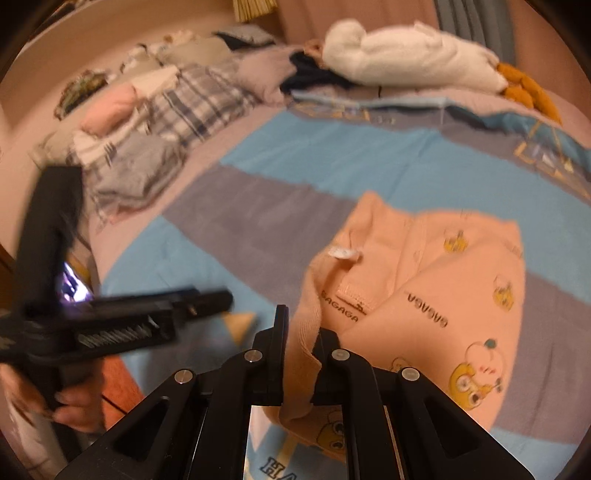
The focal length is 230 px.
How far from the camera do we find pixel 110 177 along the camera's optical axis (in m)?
0.40

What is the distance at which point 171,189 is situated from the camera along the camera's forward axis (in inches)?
18.96

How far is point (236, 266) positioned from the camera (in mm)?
262

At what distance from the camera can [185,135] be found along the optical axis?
611 millimetres

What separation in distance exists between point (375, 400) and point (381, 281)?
0.381ft

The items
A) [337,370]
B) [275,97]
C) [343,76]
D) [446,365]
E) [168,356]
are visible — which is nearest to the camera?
[337,370]

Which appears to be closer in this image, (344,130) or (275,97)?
(344,130)

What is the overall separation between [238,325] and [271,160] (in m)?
0.32

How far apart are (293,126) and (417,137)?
0.30 meters

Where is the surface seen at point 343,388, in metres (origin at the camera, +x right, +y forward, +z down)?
(0.016, 0.063, 0.043)

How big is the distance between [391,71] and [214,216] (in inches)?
20.78

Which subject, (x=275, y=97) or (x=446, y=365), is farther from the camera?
(x=275, y=97)

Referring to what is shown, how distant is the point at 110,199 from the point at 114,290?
0.28m

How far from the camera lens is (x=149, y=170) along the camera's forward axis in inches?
18.25

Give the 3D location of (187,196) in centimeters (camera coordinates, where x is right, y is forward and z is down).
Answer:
(-21.7, 41.5, -11.5)

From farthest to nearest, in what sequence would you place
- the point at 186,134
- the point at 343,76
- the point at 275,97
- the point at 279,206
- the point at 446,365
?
the point at 275,97 > the point at 186,134 > the point at 343,76 > the point at 279,206 > the point at 446,365

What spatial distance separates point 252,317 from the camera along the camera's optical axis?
214mm

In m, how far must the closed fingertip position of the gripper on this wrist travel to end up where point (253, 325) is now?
0.10

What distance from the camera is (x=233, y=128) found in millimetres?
657

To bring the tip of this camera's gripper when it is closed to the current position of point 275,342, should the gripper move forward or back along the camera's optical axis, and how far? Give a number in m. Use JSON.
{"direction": "back", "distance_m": 0.047}

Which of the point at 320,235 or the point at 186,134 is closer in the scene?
the point at 320,235

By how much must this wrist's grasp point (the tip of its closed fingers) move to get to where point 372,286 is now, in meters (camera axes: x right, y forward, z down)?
(0.054, 0.027, -0.013)

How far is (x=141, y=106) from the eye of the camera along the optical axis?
1.646 ft

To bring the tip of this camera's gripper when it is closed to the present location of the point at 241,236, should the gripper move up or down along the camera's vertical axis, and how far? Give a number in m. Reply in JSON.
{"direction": "up", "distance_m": 0.060}

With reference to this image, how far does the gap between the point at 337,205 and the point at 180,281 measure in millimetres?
229

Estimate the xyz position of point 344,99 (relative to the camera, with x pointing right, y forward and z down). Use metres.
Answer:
(0.146, 0.545, -0.453)

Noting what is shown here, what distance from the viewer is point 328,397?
6.3cm
